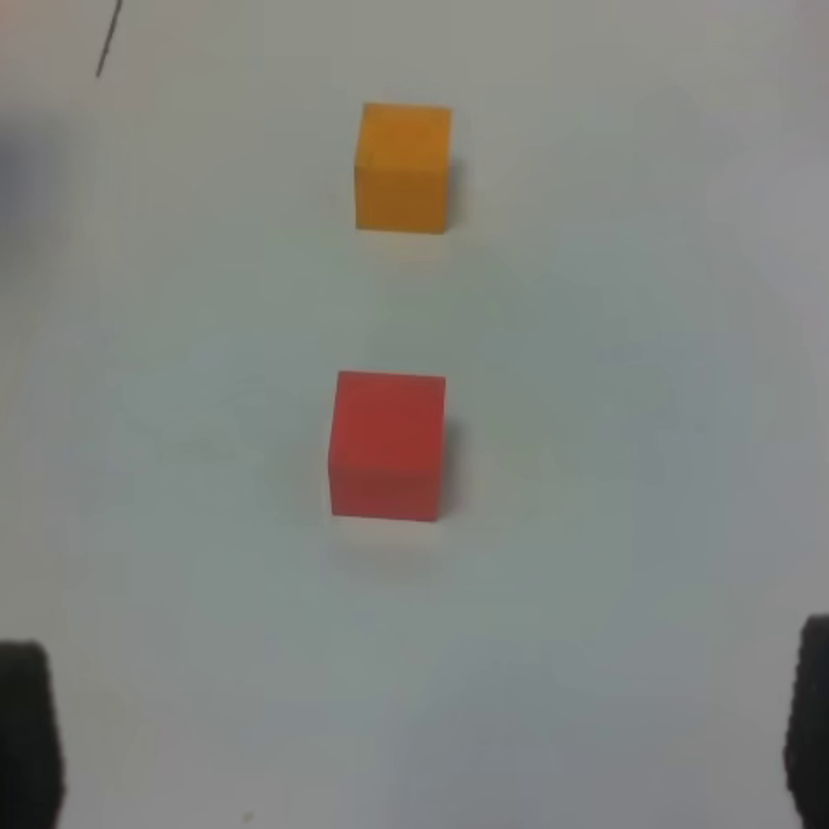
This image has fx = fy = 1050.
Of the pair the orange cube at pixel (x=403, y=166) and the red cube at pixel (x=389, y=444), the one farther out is the orange cube.
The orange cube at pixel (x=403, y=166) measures 4.1cm across.
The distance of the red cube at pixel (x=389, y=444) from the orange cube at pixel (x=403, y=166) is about 14.3cm.
